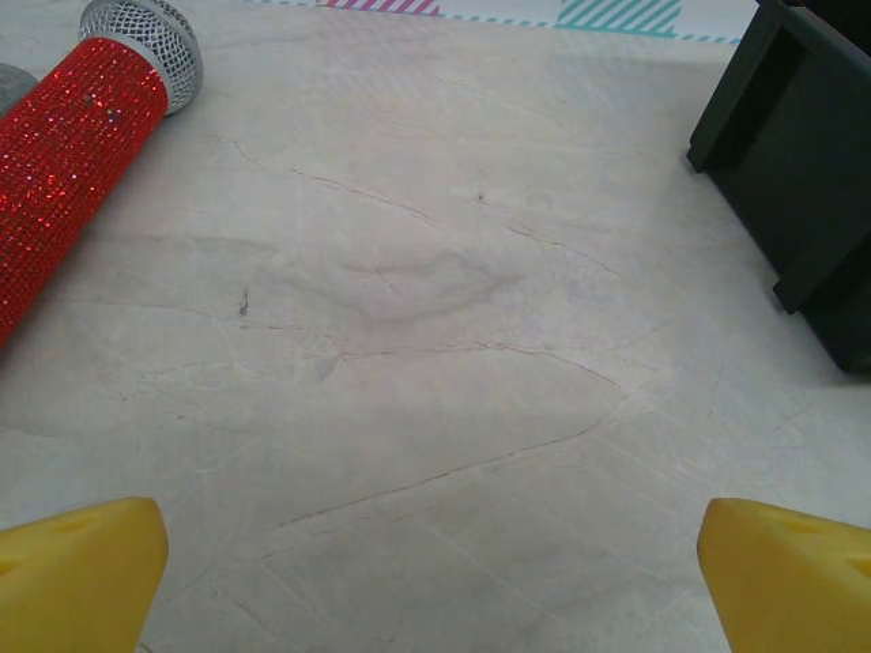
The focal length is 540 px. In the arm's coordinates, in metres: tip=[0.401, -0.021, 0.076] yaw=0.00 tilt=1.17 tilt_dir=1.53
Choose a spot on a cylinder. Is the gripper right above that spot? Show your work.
Cylinder: pixel (75, 177)
Going straight down, the gripper lands at: (410, 611)
Offset right in the image: about -0.121 m
Offset up in the image: about 0.127 m
Image right, in the arm's axes = (cos(yaw), sin(yaw)) = (cos(0.00), sin(0.00)) = (1.000, 0.000)
Image up, in the arm's axes = (-sin(yaw), cos(yaw)) = (0.000, 1.000)
Move = offset right * image right + offset up * image up = -0.121 * (1.000, 0.000) + 0.127 * (0.000, 1.000) = (-0.121, 0.127) m
New position = tip + move = (0.401, -0.021) + (-0.121, 0.127) = (0.280, 0.106) m
Length of the move = sqrt((-0.121)^2 + 0.127^2) = 0.175 m
Lined up (within 0.02 m)? 0.175 >= 0.02, so no
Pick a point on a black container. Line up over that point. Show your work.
Black container: pixel (802, 163)
Going straight down, the gripper lands at: (410, 611)
Offset right in the image: about 0.146 m
Offset up in the image: about 0.147 m
Image right, in the arm's axes = (cos(yaw), sin(yaw)) = (cos(0.00), sin(0.00)) = (1.000, 0.000)
Image up, in the arm's axes = (-sin(yaw), cos(yaw)) = (0.000, 1.000)
Move = offset right * image right + offset up * image up = 0.146 * (1.000, 0.000) + 0.147 * (0.000, 1.000) = (0.146, 0.147) m
New position = tip + move = (0.401, -0.021) + (0.146, 0.147) = (0.547, 0.126) m
Length of the move = sqrt(0.146^2 + 0.147^2) = 0.207 m
Lined up already (within 0.02 m)? 0.207 >= 0.02, so no
